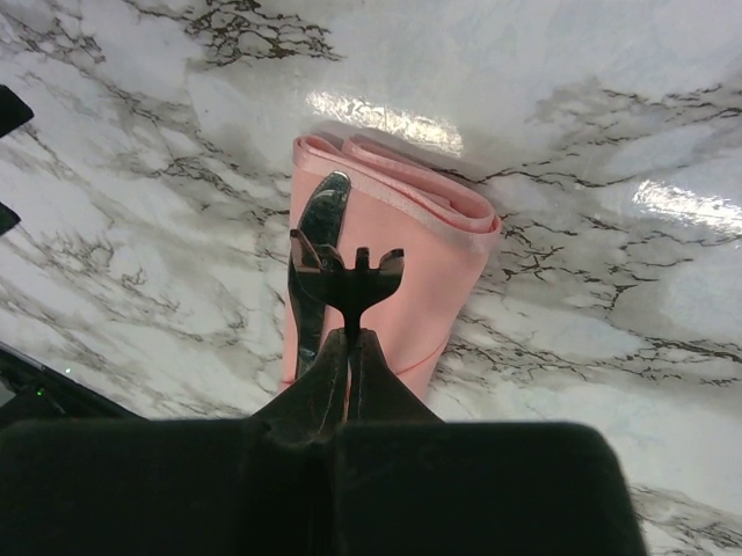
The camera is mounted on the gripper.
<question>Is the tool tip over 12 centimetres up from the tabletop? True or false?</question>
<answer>False</answer>
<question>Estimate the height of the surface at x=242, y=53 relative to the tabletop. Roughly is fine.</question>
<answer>0 centimetres</answer>
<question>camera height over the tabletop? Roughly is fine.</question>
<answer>16 centimetres</answer>
